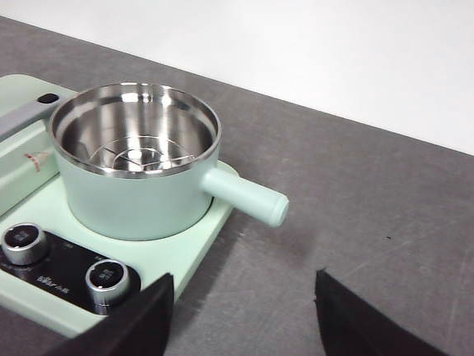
From the hand's current position, the silver handle is to the left.
